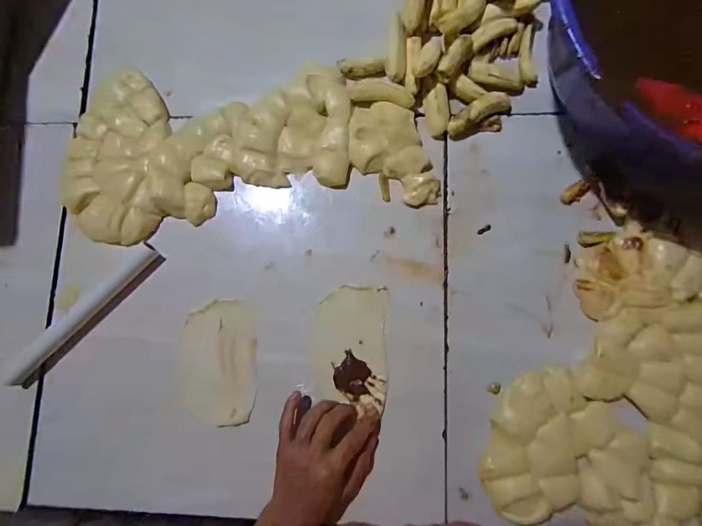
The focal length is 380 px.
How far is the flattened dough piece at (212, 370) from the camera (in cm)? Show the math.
Edge pixels: (216, 299), (216, 426)
Real span ≈ 15.8 cm
Span in pixels = 426 − 299 = 127 px
Depth = focal length × real span / span in pixels = 380 × 15.8 / 127 = 47.3 cm
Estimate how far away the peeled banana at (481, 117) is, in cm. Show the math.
Edge pixels: (448, 123), (511, 109)
Real span ≈ 8.0 cm
Span in pixels = √((511 − 448)² + (123 − 109)²) = 65 px
Depth = focal length × real span / span in pixels = 380 × 8.0 / 65 = 46.8 cm
